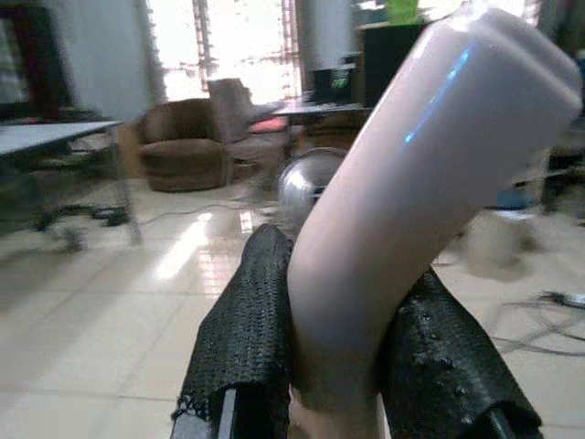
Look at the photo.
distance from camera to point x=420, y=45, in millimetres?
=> ~67 millimetres.
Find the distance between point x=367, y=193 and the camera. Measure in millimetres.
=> ~63 millimetres.
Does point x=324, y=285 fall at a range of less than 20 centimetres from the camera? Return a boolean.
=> True
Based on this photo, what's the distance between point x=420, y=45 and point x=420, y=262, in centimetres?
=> ~3.9 centimetres.
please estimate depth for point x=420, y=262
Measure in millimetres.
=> ~64 millimetres.
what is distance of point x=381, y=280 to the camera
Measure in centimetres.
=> ~6.3 centimetres.
